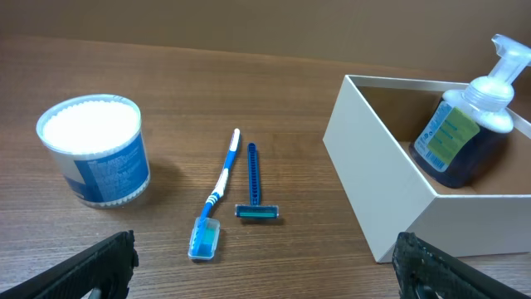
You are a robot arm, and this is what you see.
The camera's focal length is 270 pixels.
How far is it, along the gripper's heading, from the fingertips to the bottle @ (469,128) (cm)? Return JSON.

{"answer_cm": 21.4}

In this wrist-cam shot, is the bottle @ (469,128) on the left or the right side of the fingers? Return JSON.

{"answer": "right"}

